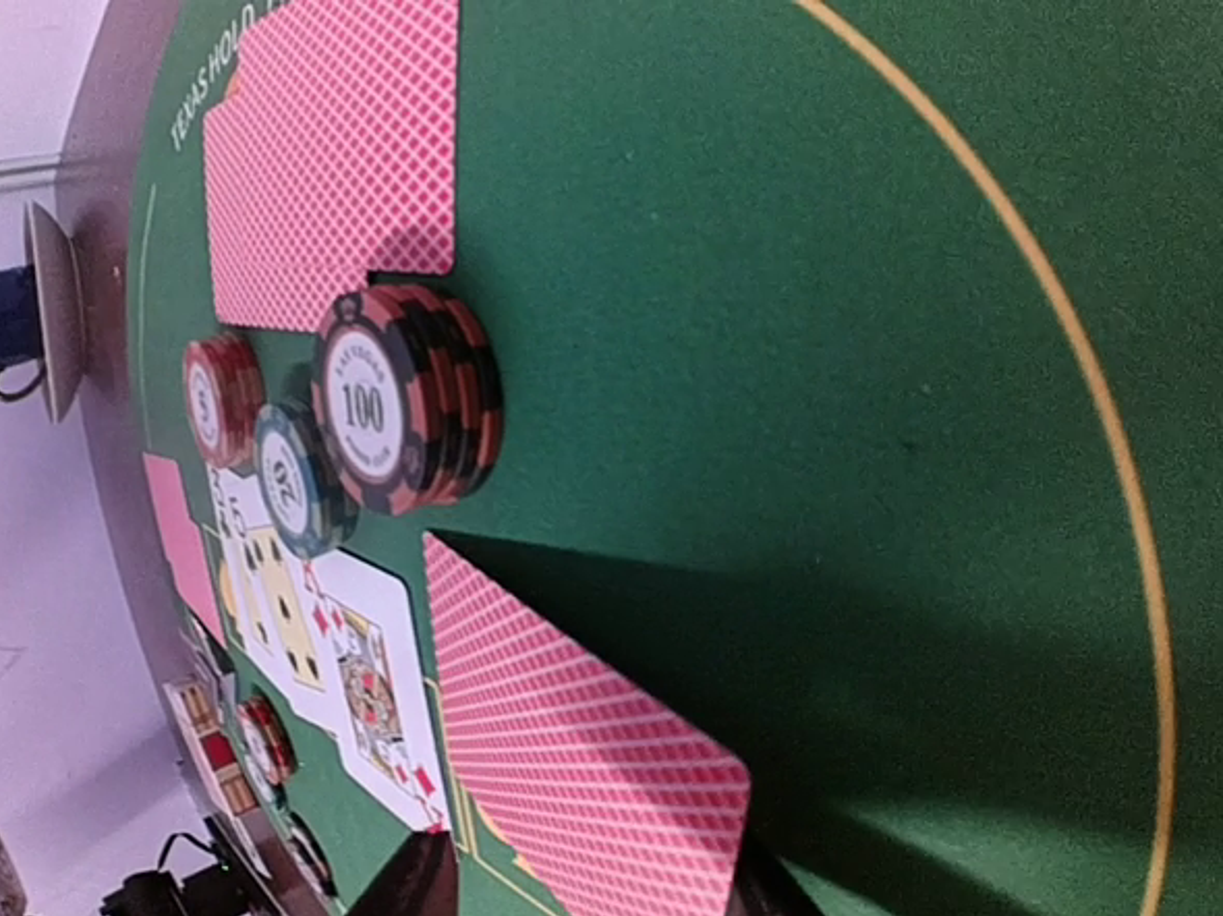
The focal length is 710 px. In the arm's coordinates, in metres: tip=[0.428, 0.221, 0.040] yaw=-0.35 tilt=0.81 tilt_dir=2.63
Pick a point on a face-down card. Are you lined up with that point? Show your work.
Face-down card: pixel (581, 757)
Spot straight below the gripper: (636, 828)
Offset right in the image ~ -0.014 m
Offset up in the image ~ 0.006 m
Image right, in the arm's axes = (cos(yaw), sin(yaw)) = (cos(-0.35), sin(-0.35)) = (0.939, -0.343)
Image up, in the arm's axes = (-sin(yaw), cos(yaw)) = (0.343, 0.939)
Move = offset right * image right + offset up * image up = -0.014 * (0.939, -0.343) + 0.006 * (0.343, 0.939) = (-0.011, 0.010) m
Goal = tip + move = (0.428, 0.221) + (-0.011, 0.010) = (0.417, 0.231) m
Length of the move = sqrt((-0.011)**2 + 0.010**2) = 0.015 m
Lined up (within 0.02 m)? 0.015 < 0.02, so yes
